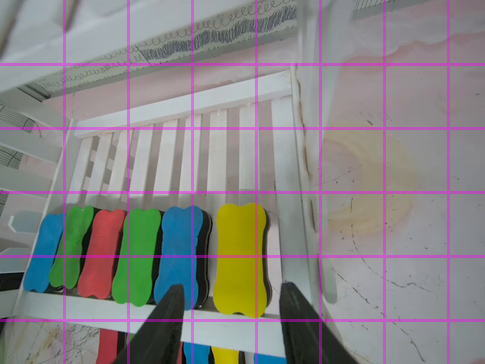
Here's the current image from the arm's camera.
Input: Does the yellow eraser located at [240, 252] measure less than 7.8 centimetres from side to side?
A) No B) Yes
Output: B
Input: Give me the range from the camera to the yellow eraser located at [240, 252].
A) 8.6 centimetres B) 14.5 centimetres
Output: B
